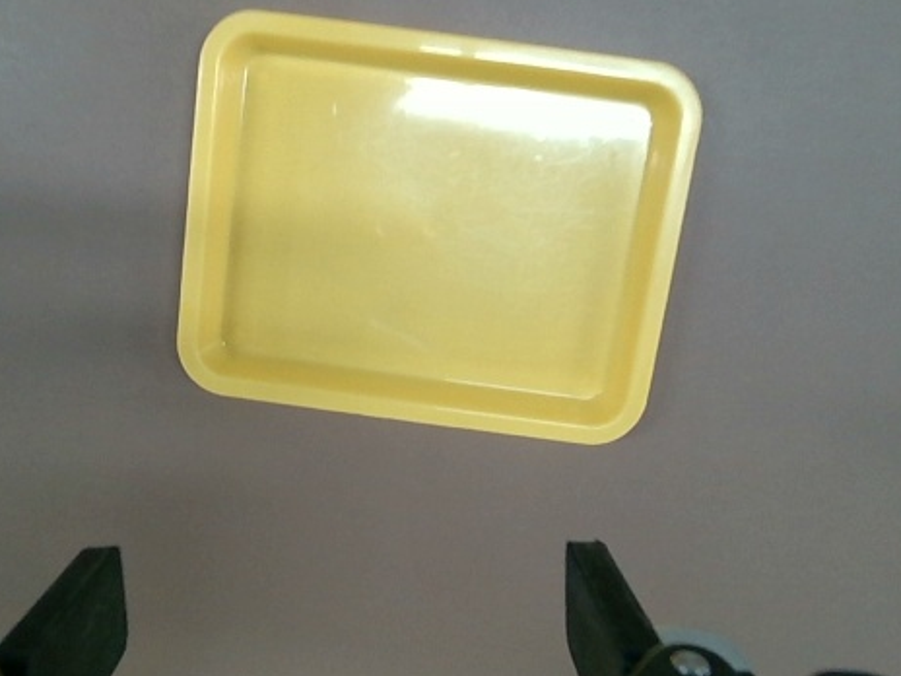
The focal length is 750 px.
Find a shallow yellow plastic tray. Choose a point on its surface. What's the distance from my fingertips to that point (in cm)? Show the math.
Where the fingertips would meet: at (345, 556), depth ≈ 16.4 cm
Shallow yellow plastic tray: at (435, 216), depth ≈ 53.2 cm
Forward = object depth − fingertip depth = 53.2 − 16.4 = 36.8 cm
Right of the fingertips ≈ 4.0 cm
Down from the fingertips ≈ -10.6 cm
Straight-line distance = √(forward² + right² + down²) = √(36.8² + 4.0² + (-10.6)²) = 38.5 cm
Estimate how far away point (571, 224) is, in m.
0.53
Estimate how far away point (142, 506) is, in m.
0.58
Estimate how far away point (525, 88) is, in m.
0.51
